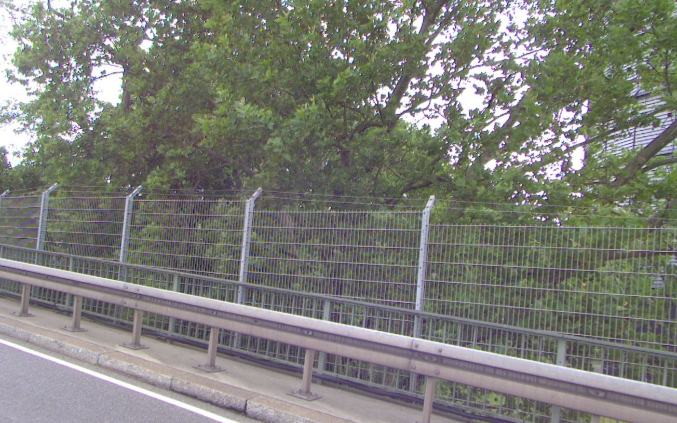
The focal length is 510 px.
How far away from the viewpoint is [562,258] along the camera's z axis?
5.89m

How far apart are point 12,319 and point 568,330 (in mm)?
7541

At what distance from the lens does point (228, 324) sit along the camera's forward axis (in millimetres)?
5691

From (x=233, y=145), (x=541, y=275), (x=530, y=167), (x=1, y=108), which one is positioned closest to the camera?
(x=541, y=275)

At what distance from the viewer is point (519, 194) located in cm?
725

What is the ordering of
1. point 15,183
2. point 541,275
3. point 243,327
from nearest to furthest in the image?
1. point 243,327
2. point 541,275
3. point 15,183

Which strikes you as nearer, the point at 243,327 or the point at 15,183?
the point at 243,327

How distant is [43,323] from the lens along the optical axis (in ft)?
24.3

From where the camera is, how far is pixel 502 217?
6.33 m

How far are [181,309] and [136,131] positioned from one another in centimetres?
676

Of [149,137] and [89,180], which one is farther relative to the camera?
[89,180]

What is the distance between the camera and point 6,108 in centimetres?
1897

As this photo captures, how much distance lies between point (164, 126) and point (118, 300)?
6180 millimetres

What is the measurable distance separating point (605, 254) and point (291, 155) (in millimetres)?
4259

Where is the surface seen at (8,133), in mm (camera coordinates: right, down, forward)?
(-13634, -3097, 20627)

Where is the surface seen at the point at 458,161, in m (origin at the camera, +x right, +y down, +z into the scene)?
(1.85, -0.73, 8.20)

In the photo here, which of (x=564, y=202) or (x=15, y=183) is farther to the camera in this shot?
(x=15, y=183)

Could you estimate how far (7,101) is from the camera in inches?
756

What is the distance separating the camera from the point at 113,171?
1174cm

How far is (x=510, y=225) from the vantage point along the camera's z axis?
21.2 feet

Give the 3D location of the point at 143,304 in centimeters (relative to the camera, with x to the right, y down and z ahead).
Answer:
(-250, 115, 635)

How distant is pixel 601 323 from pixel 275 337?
3.61 m

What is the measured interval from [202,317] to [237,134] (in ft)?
13.3
